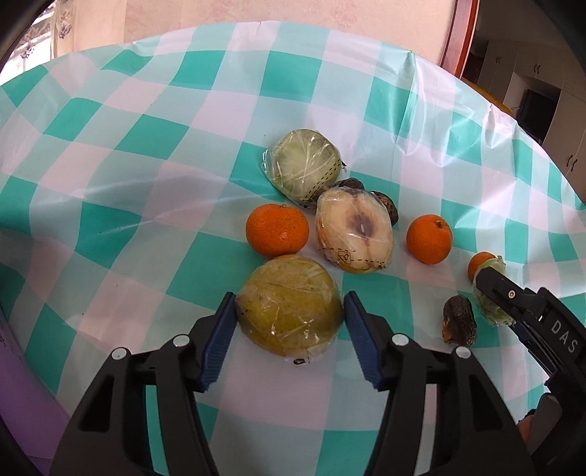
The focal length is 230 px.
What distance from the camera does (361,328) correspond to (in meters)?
0.09

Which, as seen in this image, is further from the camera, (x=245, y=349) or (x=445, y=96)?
(x=445, y=96)

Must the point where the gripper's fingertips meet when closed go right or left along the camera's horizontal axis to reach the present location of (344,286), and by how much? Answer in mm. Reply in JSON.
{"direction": "right", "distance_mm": 36}

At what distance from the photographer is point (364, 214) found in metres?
0.15

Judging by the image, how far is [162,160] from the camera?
157 millimetres

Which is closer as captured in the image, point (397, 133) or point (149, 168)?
point (149, 168)

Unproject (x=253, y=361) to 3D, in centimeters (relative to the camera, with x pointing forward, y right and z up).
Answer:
(11.1, -2.1, -6.7)

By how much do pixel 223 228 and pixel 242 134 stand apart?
103 mm

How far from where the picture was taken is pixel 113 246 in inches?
5.54

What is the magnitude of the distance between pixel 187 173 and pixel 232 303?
117 millimetres

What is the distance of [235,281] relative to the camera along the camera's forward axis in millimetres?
144

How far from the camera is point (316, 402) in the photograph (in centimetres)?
10.0

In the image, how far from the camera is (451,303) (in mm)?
124

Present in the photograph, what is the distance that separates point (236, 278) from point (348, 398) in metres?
0.10

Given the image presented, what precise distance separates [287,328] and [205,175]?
0.458 feet

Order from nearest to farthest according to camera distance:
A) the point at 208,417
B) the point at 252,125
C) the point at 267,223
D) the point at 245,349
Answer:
the point at 208,417, the point at 245,349, the point at 267,223, the point at 252,125

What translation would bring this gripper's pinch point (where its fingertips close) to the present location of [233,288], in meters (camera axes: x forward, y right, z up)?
(0.009, -0.037, 0.004)

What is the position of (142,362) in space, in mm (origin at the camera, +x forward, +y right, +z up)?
(64, -58, -47)

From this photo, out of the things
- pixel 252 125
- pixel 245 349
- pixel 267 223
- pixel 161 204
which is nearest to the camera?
pixel 245 349

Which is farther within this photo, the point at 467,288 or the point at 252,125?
the point at 252,125

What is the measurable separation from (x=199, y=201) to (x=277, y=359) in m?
0.14

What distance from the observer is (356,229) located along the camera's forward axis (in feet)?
0.48

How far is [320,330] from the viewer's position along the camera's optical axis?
3.95 inches

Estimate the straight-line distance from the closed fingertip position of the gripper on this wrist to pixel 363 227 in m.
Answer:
0.07

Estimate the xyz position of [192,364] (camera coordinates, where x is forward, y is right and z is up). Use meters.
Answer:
(0.065, -0.035, -0.043)

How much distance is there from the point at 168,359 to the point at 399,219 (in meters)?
0.22

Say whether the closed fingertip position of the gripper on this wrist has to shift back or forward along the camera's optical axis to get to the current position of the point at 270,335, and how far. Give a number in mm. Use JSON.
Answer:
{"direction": "back", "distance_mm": 32}
